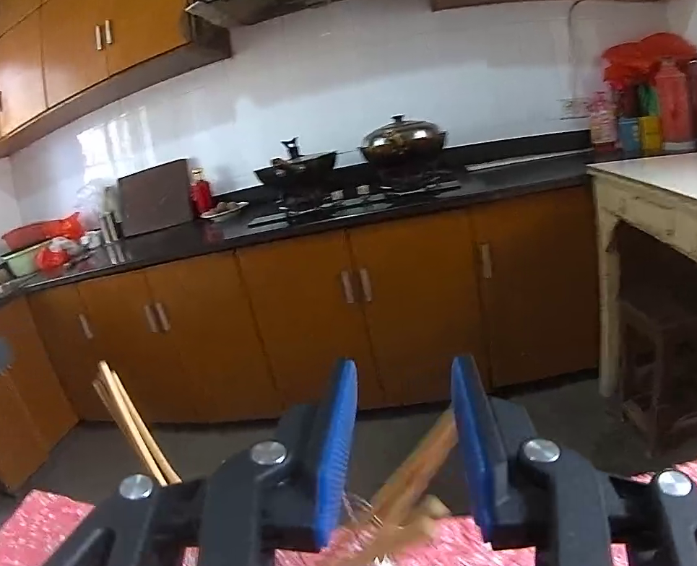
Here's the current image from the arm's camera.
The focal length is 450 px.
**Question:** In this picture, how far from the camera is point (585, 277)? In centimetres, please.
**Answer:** 125.1cm

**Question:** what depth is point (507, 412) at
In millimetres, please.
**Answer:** 91mm

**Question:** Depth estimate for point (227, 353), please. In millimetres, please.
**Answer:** 1502mm

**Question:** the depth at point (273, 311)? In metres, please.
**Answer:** 1.420m

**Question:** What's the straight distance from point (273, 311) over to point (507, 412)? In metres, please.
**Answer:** 1.359m

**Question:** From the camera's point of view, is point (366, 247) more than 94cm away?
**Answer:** yep

